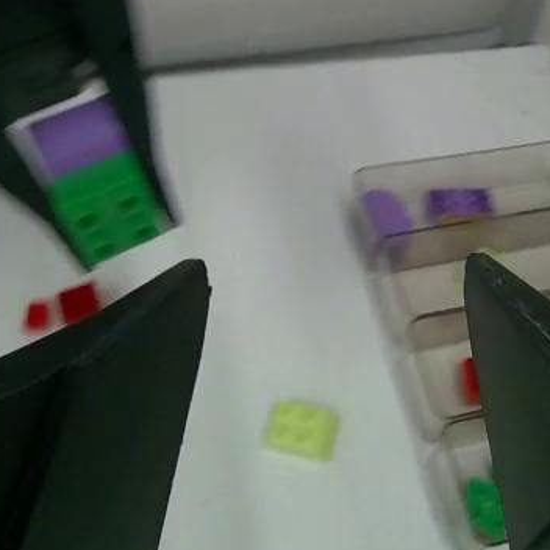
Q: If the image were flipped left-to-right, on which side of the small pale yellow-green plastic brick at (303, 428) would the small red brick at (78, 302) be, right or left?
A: Right
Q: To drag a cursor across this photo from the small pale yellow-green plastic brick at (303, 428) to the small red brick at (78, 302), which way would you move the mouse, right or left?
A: Left
